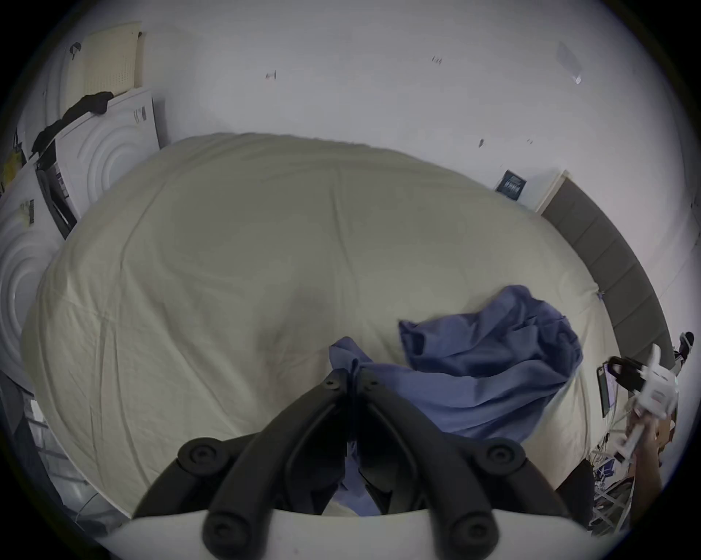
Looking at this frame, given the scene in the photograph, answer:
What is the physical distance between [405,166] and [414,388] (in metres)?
0.70

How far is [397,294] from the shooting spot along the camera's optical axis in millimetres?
294

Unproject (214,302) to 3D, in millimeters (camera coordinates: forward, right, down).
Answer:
(230, -176, 28)

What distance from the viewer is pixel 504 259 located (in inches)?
16.61

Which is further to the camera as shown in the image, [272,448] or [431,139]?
[431,139]

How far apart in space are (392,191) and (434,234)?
0.17 meters

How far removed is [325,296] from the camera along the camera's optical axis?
27.0 cm

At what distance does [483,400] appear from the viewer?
0.562ft

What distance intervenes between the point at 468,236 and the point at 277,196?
0.44m

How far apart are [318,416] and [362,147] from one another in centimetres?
84.9

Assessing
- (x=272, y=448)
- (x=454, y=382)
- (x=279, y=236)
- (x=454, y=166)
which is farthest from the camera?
(x=454, y=166)

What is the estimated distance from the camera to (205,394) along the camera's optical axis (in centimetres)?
16.7

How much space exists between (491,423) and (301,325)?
0.27 metres

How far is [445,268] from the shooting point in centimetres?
34.9

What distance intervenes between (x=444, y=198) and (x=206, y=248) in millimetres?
599

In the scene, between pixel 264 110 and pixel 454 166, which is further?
pixel 454 166

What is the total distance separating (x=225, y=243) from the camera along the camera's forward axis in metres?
0.29

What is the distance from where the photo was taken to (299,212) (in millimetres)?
363

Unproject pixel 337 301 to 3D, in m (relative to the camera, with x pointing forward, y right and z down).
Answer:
(0.269, -0.018, 0.027)

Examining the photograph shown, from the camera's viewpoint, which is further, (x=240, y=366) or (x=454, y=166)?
(x=454, y=166)

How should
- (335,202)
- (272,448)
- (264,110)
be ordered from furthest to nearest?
(264,110) > (335,202) > (272,448)

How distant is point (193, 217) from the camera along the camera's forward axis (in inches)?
12.18

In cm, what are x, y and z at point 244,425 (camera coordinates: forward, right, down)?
(16.0, -10.8, 14.8)
